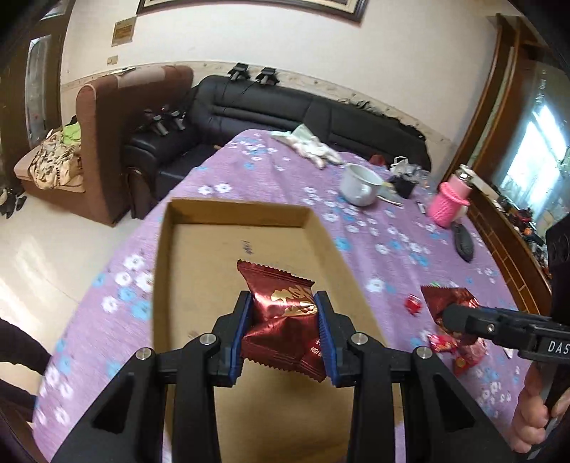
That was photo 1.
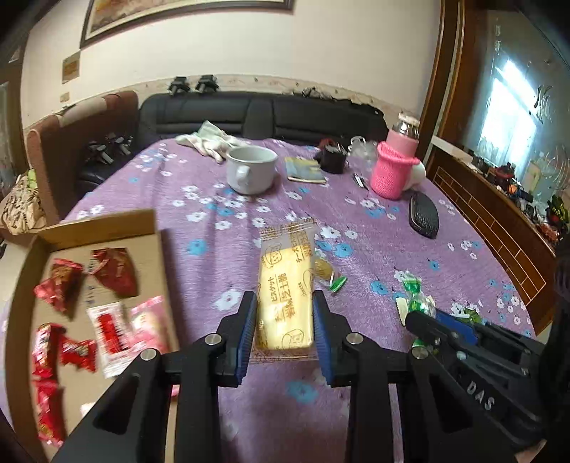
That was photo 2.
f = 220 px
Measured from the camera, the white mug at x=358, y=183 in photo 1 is 400 millimetres away.
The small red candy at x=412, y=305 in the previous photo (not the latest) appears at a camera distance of 265 millimetres.
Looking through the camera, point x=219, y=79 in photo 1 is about 1209 millimetres away.
